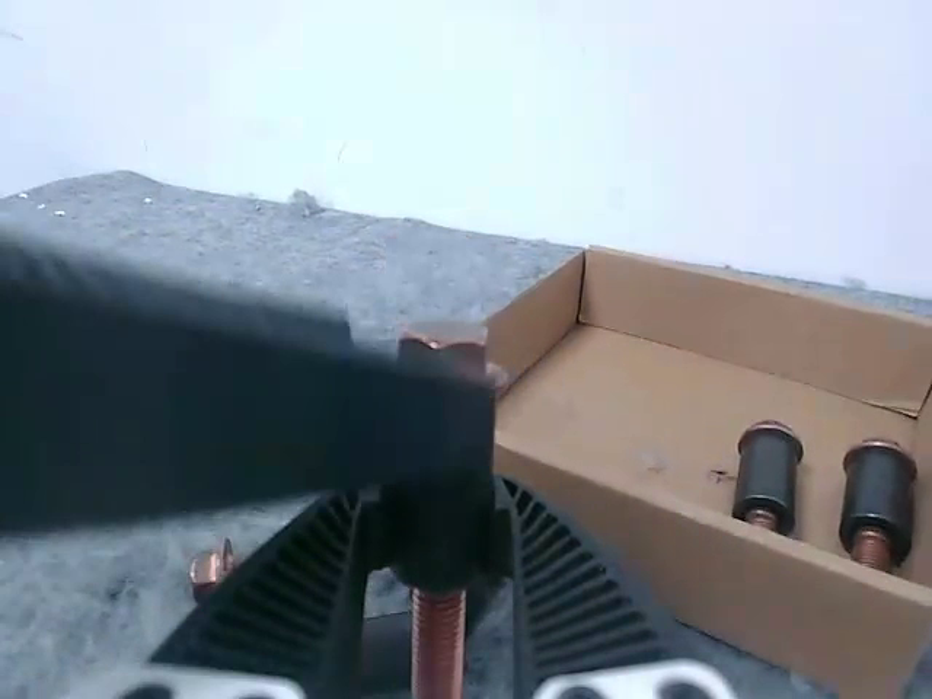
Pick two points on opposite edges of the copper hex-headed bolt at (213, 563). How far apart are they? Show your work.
Actual span ≈ 1.6 cm
Endpoints: (190, 587), (231, 547)
Span in pixels = sqrt((231 - 190)^2 + (587 - 547)^2) = 57 px
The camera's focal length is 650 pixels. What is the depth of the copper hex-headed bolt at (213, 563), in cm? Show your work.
Depth = focal length * actual span / span in pixels = 650 * 1.6 / 57 = 18.2 cm
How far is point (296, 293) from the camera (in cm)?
38.9
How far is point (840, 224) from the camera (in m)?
0.382
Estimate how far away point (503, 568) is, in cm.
10.5
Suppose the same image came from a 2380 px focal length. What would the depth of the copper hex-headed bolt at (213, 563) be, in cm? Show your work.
Depth = focal length * actual span / span in pixels = 2380 * 1.6 / 57 = 66.8 cm
